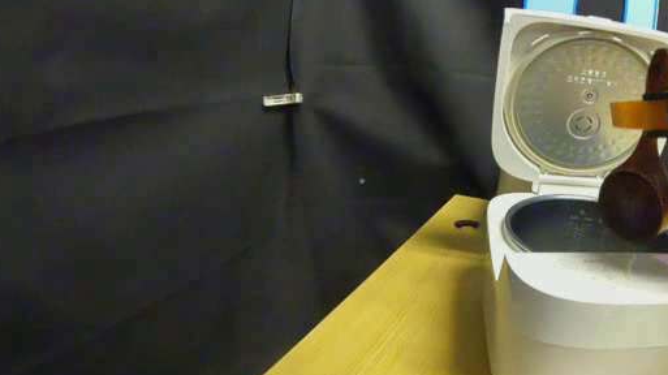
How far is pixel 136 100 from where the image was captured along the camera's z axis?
0.65m

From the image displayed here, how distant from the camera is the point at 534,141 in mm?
476

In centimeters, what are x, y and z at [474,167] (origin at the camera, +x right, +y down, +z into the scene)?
(31.3, -5.4, 89.4)

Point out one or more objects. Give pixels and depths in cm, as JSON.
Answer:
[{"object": "open rice cooker", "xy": [607, 323], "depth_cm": 23.3}]

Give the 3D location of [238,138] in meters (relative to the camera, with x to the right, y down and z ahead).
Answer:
(-0.205, -0.115, 0.862)

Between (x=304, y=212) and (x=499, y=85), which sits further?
(x=304, y=212)

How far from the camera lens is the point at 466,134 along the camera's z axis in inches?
34.54

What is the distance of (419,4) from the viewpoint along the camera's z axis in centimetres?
82.6

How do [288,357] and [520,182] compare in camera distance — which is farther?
[520,182]

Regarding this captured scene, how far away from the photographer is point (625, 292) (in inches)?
9.06

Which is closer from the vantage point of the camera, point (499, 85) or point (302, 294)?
point (499, 85)

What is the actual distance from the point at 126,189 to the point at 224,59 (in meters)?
0.33

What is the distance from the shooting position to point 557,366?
263 millimetres

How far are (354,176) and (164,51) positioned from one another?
0.56m

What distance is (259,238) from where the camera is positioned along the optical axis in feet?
3.15

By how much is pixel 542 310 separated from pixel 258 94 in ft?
2.53

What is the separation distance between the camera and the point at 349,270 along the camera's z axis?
3.520 feet

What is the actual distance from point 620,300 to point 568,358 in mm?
72
